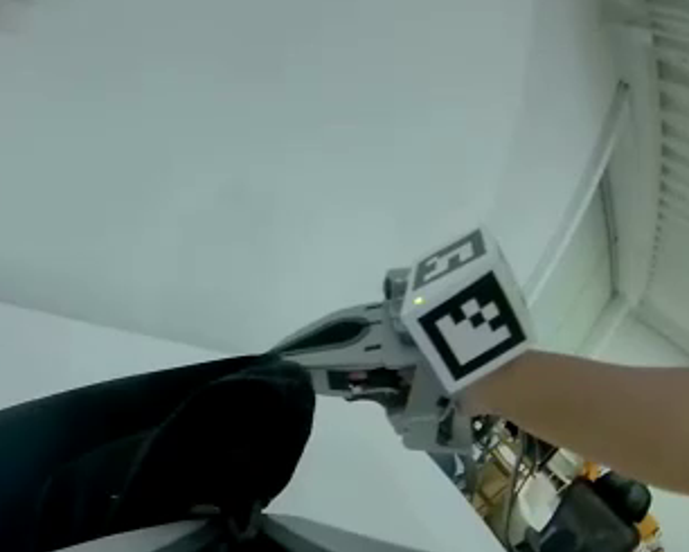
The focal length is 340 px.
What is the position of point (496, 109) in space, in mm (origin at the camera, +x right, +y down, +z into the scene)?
(442, -475, 969)

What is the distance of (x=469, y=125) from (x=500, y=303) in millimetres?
867

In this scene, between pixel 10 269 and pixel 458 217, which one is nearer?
pixel 10 269

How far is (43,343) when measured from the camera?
326mm

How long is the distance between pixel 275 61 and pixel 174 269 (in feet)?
1.33

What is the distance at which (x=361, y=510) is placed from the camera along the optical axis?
37.5cm

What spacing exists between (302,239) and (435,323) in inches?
21.73

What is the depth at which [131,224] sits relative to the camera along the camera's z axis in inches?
19.28

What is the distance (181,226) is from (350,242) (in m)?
0.39

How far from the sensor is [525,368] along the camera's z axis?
24.4cm

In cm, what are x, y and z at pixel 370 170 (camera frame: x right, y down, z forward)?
(6.0, -23.1, 77.0)

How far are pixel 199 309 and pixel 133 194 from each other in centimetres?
25.7

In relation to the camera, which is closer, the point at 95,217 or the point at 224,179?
the point at 95,217

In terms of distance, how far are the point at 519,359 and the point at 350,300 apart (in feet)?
2.17

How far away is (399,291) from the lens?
10.19 inches

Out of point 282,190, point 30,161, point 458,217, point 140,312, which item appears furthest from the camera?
point 458,217

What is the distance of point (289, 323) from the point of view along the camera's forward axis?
79.4 cm

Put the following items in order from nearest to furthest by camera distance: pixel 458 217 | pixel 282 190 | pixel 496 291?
pixel 496 291, pixel 282 190, pixel 458 217

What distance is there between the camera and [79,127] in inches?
15.53

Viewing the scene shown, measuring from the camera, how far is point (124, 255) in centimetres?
49.8

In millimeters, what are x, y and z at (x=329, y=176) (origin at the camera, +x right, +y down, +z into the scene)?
(-25, -202, 708)

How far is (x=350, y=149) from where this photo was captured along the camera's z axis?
0.71 meters

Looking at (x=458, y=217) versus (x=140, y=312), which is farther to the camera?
(x=458, y=217)
